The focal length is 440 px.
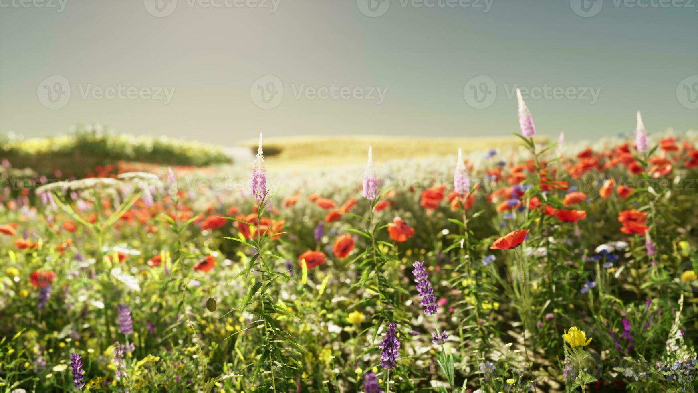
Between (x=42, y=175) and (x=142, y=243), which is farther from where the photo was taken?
(x=42, y=175)

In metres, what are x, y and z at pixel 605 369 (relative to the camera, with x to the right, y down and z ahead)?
(1.87, 1.26, 3.18)

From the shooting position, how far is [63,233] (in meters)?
6.98

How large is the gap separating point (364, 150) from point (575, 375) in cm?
2214

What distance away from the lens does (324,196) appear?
7879 mm

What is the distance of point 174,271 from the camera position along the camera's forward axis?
3535 millimetres

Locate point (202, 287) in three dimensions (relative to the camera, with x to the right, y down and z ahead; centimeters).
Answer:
(-145, 90, 433)

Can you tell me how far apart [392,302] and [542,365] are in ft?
5.05

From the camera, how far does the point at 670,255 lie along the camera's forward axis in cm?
448

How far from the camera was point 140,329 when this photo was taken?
3.90 m

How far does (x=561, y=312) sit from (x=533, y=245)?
20.8 inches

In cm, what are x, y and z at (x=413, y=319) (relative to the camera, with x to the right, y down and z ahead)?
(61, 116, 412)

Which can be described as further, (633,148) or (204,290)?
(633,148)

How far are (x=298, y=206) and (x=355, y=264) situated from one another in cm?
248

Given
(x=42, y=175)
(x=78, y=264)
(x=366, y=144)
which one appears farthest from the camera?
(x=366, y=144)

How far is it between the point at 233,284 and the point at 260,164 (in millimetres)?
2570

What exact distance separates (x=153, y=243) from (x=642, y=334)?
6.18 meters

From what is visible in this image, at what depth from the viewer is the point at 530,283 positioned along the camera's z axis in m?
4.05

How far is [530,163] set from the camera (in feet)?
11.4

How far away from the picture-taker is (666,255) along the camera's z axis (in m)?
4.08

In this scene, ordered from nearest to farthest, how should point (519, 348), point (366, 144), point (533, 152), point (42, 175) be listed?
point (533, 152), point (519, 348), point (42, 175), point (366, 144)

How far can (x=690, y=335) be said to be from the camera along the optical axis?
11.4 feet

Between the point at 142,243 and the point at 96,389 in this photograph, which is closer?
the point at 96,389
